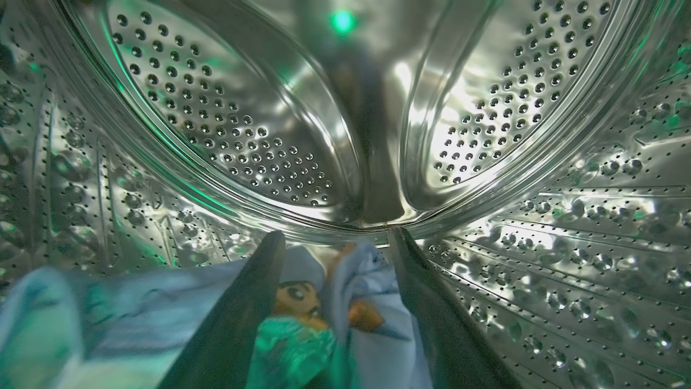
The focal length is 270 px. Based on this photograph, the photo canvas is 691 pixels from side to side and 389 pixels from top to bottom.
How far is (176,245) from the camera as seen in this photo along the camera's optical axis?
0.830 ft

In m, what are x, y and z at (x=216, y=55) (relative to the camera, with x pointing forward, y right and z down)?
(0.251, -0.120, -0.125)

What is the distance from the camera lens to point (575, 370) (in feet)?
0.602

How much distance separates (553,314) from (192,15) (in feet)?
1.318

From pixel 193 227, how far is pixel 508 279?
0.322 m

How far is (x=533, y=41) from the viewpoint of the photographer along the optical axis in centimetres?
23.7

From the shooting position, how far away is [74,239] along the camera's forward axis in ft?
0.632

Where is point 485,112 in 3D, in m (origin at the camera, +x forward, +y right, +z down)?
(0.276, 0.149, -0.078)

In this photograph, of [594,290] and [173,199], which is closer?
[594,290]

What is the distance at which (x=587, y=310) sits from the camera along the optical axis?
0.200m

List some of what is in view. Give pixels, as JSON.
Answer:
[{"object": "clothes", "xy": [367, 287]}, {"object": "steel drum", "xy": [216, 124]}]

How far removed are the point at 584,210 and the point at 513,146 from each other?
0.294 ft

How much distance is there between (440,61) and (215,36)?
0.686 ft

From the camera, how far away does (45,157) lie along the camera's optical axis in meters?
0.191

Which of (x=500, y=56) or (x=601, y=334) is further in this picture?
(x=500, y=56)

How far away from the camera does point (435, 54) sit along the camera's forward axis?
0.800ft

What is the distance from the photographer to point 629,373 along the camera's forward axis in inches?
6.32
